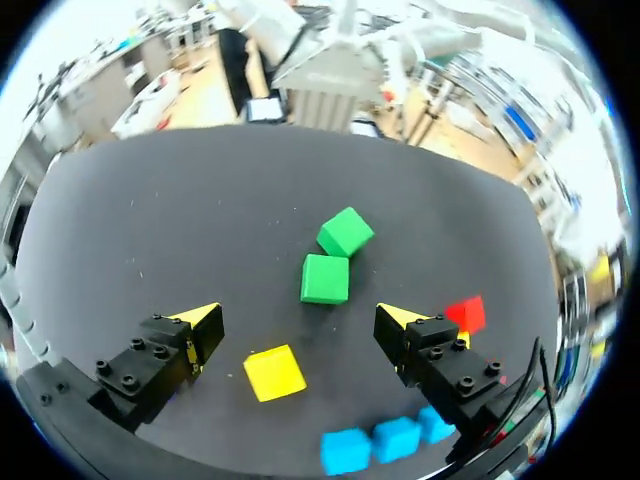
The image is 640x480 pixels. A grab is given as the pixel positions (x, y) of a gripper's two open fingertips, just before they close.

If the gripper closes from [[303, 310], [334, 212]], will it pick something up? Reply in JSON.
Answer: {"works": true}

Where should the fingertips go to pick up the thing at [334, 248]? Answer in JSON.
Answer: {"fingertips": [[303, 247], [356, 274]]}

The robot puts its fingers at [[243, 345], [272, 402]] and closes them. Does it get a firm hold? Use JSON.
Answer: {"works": true}

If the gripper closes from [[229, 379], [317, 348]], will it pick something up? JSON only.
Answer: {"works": true}

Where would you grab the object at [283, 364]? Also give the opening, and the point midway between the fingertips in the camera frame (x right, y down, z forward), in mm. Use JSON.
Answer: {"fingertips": [[240, 379], [309, 357]], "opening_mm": 54, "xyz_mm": [-22, 98, 127]}

